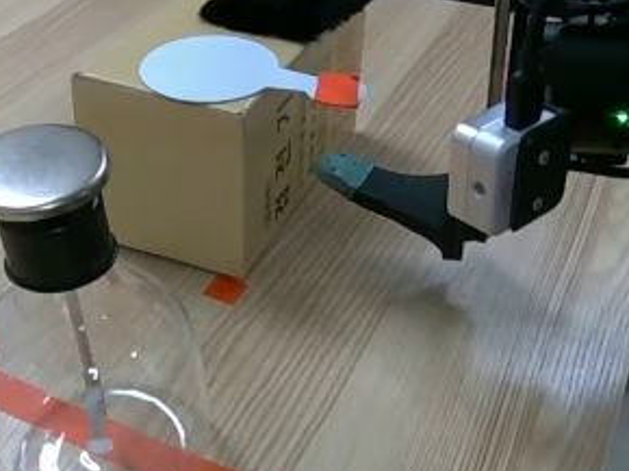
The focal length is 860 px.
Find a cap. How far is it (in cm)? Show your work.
Location: (37, 179)
Edge pixels: (29, 126), (45, 293)
Apparent size = √((45 − 29)² + (293 − 126)²) = 168 px
True size ≈ 5.6 cm
Depth = focal length × true size / apparent size = 860 × 5.6 / 168 = 28.7 cm
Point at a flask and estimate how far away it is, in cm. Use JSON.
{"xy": [90, 433], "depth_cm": 32.0}
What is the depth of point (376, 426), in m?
0.389
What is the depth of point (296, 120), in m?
0.463
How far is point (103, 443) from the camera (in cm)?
32.4
